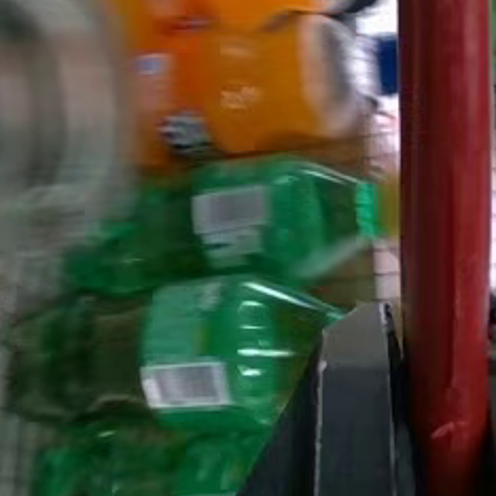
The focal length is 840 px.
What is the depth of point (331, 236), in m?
0.381
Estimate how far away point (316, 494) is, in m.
0.063
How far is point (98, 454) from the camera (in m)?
0.344
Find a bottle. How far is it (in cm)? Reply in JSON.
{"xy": [208, 357], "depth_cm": 32.0}
